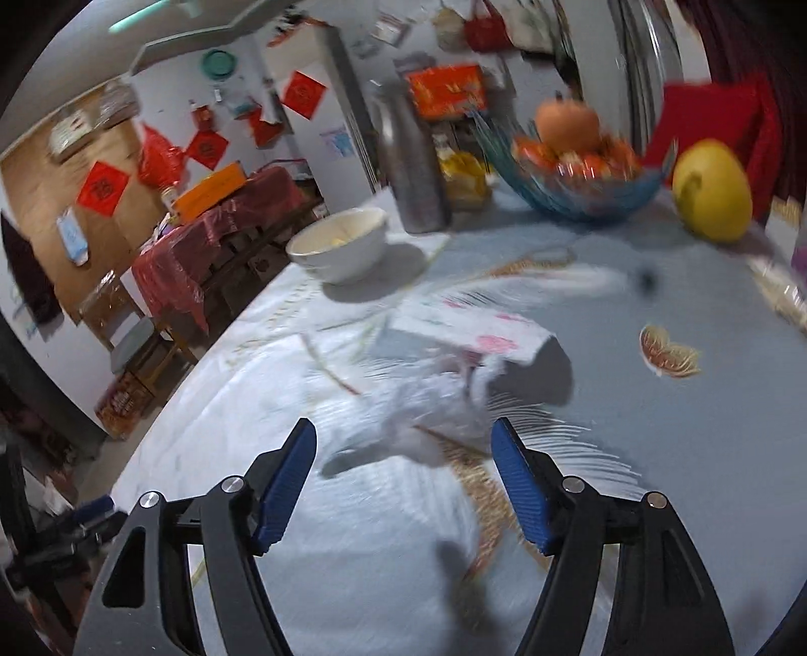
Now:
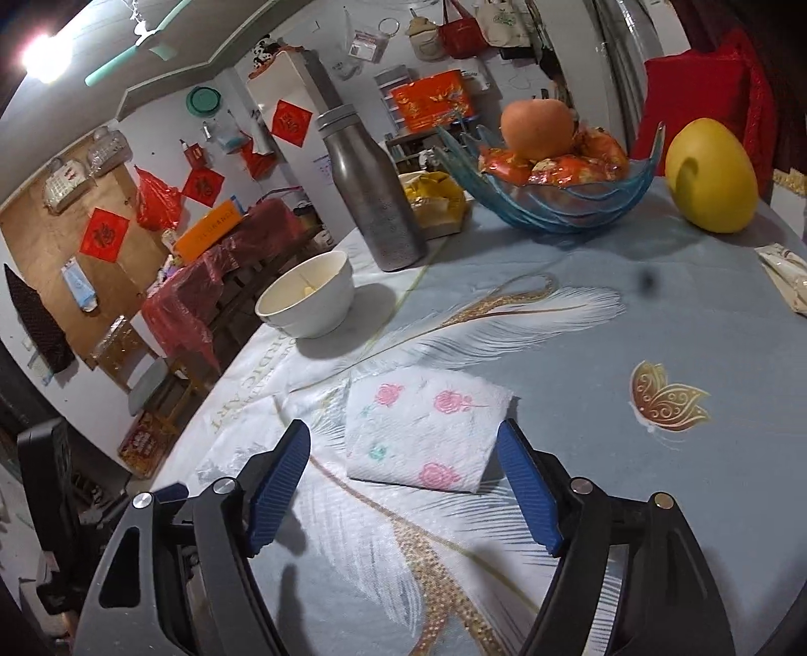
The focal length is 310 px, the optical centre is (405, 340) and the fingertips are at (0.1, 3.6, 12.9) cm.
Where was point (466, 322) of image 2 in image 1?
[498, 278]
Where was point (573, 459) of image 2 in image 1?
[596, 393]
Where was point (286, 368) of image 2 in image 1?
[313, 310]
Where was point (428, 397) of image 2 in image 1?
[468, 337]
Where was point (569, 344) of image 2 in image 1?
[588, 305]
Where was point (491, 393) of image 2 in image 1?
[525, 337]
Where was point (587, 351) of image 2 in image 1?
[603, 312]
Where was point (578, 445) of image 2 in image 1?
[600, 383]
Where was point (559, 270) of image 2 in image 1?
[577, 247]
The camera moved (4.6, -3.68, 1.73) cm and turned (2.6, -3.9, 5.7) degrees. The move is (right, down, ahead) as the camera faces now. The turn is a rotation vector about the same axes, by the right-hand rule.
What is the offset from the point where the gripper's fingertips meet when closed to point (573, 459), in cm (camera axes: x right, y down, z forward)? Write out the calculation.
Match in image 1: (596, 393)
Lens distortion: too large to triangulate
Depth by eye ≈ 13.9 cm
Right of the camera ≈ 8.9 cm
Down from the camera ≈ 6.4 cm
Offset = (right, down, depth) − fingertips = (8.9, 6.4, 13.9) − (0.1, 3.6, 12.9) = (8.8, 2.8, 1.0) cm
Would the fingertips close on that exact spot? no
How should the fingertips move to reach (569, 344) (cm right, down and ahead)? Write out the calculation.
Match in image 1: (588, 305)
Lens distortion: too large to triangulate
Depth by eye ≈ 19.3 cm
Right of the camera ≈ 11.3 cm
Down from the camera ≈ 0.3 cm
Offset = (right, down, depth) − fingertips = (11.3, 0.3, 19.3) − (0.1, 3.6, 12.9) = (11.2, -3.3, 6.4) cm
Would the fingertips close on that exact spot? no
